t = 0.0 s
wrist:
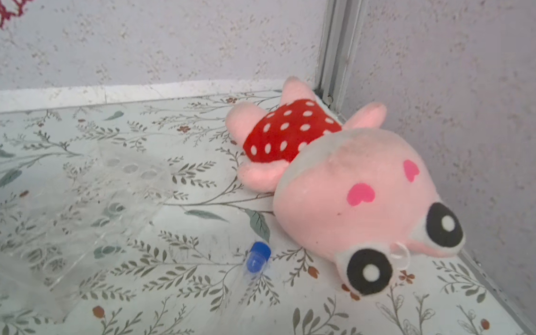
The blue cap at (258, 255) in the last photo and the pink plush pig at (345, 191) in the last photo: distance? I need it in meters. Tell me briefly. I'd say 0.080 meters.
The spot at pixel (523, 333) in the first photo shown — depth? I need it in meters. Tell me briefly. 0.218 meters or so.
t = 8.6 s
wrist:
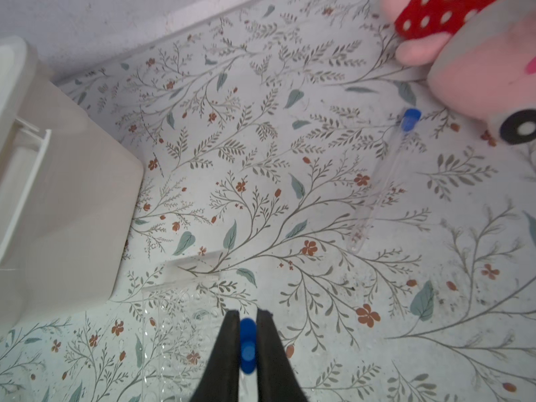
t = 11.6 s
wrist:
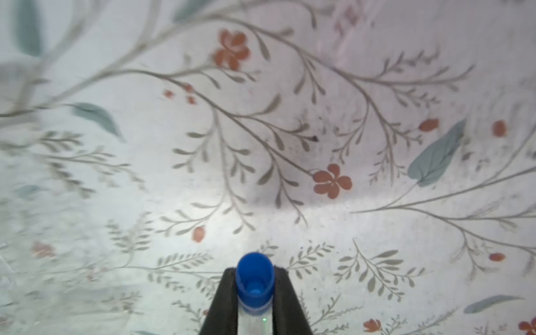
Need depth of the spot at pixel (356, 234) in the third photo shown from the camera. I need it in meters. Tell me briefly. Somewhere near 0.126 meters.
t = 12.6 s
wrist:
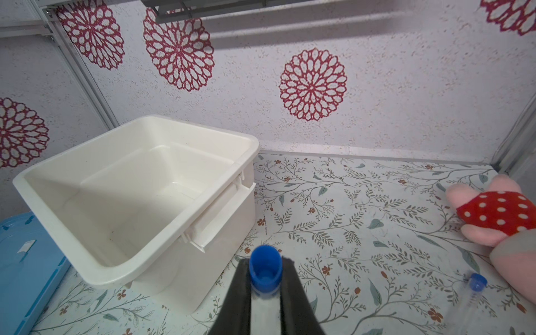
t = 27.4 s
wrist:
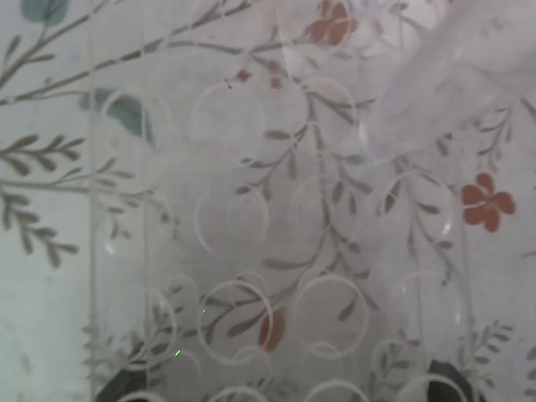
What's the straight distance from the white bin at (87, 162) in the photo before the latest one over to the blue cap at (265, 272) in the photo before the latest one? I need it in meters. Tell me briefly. Just about 0.430 meters.
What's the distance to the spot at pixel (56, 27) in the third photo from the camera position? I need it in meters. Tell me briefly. It's 0.088 meters away.
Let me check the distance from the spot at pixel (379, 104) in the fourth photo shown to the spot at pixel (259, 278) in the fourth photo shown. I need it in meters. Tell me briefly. Somewhere around 0.514 meters.
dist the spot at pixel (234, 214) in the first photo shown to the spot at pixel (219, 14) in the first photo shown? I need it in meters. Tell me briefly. Estimated: 0.292 meters.
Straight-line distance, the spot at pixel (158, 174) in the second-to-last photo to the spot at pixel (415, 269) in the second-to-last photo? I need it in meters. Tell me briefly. Roughly 0.542 meters in a straight line.
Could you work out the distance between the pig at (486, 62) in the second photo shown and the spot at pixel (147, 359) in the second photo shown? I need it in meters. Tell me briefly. Somewhere around 0.415 meters.
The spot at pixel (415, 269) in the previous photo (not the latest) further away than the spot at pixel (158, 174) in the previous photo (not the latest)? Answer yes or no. no
